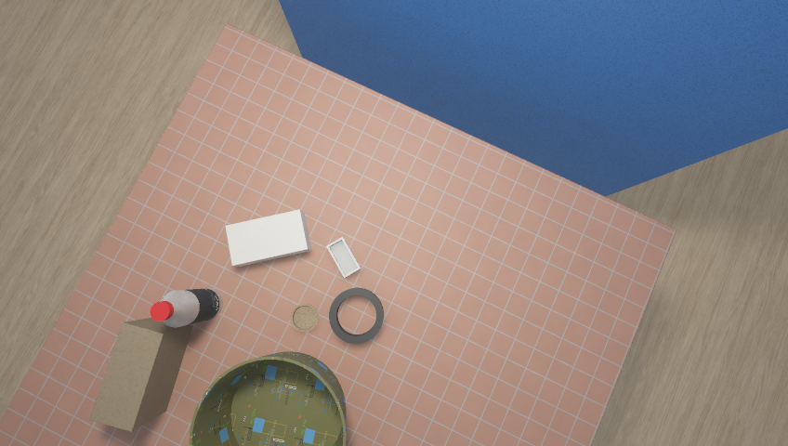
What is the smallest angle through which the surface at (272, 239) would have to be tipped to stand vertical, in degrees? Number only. 90
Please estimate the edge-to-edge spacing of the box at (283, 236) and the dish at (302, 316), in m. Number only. 0.10
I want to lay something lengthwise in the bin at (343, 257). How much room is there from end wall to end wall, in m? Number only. 0.06
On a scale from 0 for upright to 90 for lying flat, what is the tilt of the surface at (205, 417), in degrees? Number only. 6
